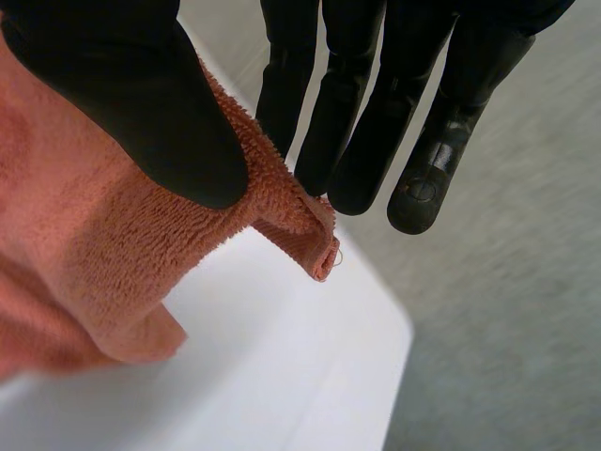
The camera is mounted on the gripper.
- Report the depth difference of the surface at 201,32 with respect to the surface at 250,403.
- 407 mm farther.
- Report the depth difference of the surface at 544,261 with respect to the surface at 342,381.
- 134 mm farther.
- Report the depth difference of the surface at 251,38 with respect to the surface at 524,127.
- 151 mm farther.
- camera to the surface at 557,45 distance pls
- Its depth is about 553 mm.
